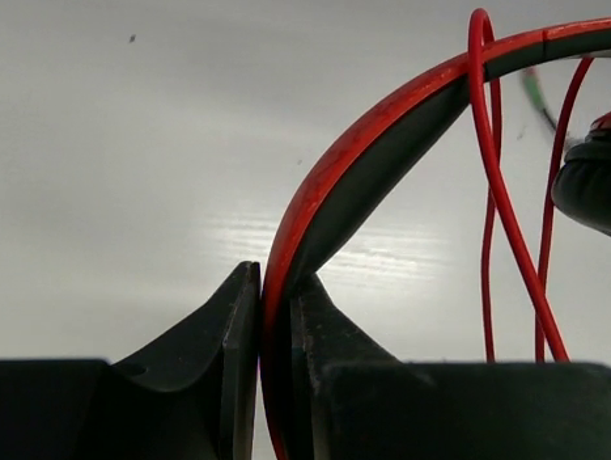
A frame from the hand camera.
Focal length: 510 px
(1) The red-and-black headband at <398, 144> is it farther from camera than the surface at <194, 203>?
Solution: No.
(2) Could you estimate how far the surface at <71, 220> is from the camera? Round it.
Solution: 34 centimetres.
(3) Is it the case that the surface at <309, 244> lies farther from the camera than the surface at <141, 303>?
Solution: No.
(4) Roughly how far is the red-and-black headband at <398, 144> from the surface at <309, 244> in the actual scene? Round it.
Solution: 3 centimetres.
